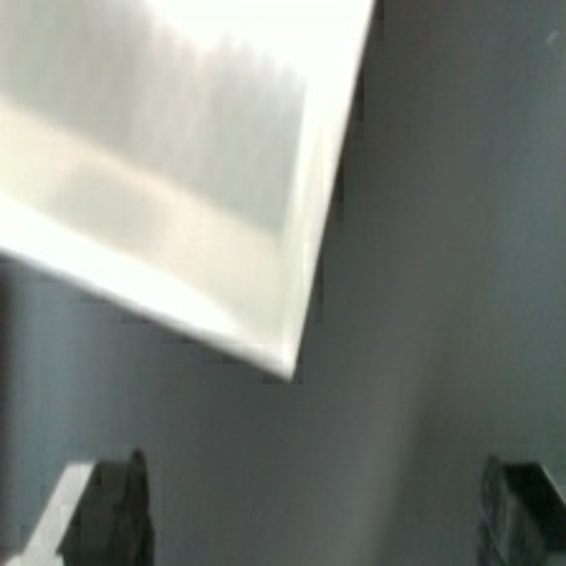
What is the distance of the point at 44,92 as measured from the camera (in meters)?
0.127

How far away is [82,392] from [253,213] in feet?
0.255

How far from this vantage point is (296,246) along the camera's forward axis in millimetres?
142

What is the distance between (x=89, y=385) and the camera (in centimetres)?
15.2

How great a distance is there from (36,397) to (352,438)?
4.84 inches

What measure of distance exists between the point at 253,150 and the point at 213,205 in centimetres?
1.8

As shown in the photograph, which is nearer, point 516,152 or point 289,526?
point 516,152

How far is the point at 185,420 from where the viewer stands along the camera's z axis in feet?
0.518

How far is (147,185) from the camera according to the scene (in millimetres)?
135

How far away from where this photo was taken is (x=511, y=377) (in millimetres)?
157

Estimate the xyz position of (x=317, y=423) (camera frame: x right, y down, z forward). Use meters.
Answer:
(0.012, 0.033, 0.160)

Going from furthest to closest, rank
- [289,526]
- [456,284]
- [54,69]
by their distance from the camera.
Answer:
[289,526] > [456,284] > [54,69]

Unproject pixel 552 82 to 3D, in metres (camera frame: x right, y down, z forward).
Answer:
(0.088, -0.037, 0.132)

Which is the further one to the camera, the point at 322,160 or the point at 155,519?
the point at 155,519

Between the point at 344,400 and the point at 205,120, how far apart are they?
0.080 metres

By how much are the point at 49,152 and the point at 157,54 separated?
0.136 ft

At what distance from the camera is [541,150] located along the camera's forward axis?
5.39 inches

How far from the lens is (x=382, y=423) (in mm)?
161

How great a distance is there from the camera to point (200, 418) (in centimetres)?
15.8

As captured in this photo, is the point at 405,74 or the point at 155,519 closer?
the point at 405,74

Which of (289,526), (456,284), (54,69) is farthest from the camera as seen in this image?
(289,526)

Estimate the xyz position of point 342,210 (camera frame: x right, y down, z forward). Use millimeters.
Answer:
(19, -13, 140)

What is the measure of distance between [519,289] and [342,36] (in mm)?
85
